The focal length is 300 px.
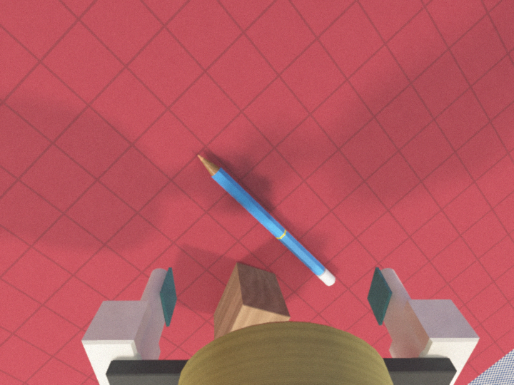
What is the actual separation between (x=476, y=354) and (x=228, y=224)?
0.922 feet

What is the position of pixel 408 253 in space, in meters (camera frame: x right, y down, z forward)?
(0.124, 0.051, 0.242)

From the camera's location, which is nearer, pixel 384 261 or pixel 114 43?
pixel 114 43

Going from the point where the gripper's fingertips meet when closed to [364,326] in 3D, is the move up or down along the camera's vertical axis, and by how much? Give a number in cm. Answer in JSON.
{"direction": "down", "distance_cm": 6.9}

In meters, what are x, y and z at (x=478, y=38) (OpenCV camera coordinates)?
(0.148, -0.103, 0.198)

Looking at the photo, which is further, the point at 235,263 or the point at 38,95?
the point at 235,263

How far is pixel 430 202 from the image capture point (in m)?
0.230

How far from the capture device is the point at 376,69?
0.195m

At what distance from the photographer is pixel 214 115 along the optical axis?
0.189 meters

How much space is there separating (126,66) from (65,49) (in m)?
0.033

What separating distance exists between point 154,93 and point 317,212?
5.35 inches

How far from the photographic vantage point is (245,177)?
203 millimetres

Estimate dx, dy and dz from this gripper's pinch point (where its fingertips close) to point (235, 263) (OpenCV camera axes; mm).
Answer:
(-25, 5, 65)

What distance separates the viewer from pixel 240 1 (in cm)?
17.2

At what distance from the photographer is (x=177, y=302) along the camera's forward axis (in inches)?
8.83

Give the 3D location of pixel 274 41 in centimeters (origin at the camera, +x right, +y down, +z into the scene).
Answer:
(1.1, -9.3, 18.1)

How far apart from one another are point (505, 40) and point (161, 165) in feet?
0.813

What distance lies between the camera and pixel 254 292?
0.628 feet

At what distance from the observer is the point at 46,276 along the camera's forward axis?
0.204 m

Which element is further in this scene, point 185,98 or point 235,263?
point 235,263

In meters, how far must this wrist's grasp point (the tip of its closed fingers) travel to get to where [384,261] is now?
0.127

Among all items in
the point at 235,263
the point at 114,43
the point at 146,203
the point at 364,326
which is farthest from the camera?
the point at 364,326

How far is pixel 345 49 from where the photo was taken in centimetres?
18.8

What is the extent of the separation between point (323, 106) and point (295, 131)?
25mm

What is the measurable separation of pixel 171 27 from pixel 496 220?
11.20 inches

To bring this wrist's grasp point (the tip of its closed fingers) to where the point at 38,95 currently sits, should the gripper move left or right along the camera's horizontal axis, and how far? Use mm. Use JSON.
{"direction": "left", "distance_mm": 136}

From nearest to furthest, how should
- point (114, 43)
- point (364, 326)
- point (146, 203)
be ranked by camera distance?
1. point (114, 43)
2. point (146, 203)
3. point (364, 326)
